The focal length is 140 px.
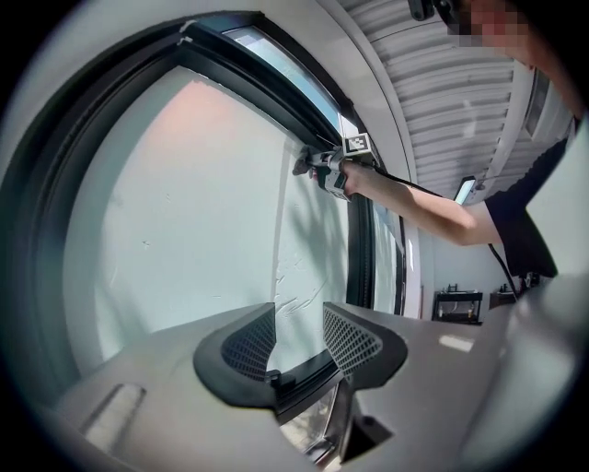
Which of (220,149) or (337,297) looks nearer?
(220,149)

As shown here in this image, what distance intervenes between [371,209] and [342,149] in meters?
0.406

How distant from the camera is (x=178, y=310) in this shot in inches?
6.71

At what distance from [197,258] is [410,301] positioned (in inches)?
122.66

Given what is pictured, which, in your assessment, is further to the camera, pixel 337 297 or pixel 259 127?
pixel 337 297

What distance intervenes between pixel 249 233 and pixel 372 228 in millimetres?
538

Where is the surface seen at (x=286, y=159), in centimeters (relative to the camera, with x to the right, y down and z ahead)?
(-2.7, -22.5, 38.1)

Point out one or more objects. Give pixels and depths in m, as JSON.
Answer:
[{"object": "pane", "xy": [185, 213], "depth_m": 0.198}]

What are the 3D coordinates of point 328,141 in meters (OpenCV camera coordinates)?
(0.105, -0.304, 0.397)

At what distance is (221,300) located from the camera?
0.225 m

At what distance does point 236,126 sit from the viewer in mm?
270

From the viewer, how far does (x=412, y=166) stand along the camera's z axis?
1433 millimetres

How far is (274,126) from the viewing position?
356 mm

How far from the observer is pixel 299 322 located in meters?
0.350

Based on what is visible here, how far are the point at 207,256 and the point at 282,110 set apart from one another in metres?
0.424

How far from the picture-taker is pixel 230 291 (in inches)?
9.46

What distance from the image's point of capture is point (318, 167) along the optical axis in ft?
1.222

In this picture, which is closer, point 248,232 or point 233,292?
point 233,292
